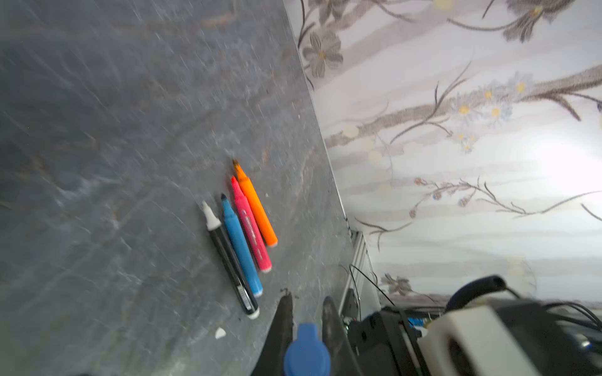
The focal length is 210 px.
How far is the point at 381,326 from me, looking through this camera? A rough figure will do.
17 centimeters

Less than 7.7 centimeters between the lens and the point at 91,332? (Y/N)
N

Checking: how far is the point at 370,226 from my camera right now? A rough figure will do.
69 centimeters

What distance is the point at 213,267 from the camera at? A rough figure will do.
22 centimeters

The point at 473,253 closer than the point at 165,108? (Y/N)
N

Distance between the point at 370,226 and the point at 213,267 please
A rough figure will do.
57 centimeters

depth of the point at 264,279
A rough figure will do.
28 centimeters

